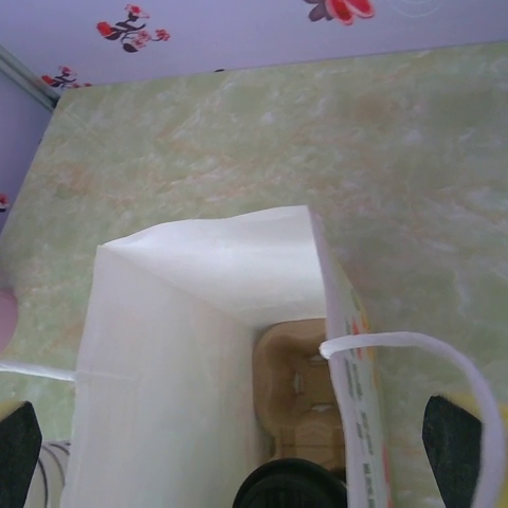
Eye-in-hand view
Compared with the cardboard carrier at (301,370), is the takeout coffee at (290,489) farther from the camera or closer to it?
closer
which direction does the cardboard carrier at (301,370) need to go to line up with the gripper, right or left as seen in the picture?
left
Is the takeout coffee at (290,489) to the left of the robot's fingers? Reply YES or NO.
NO
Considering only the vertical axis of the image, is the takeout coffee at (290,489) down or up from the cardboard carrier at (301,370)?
down
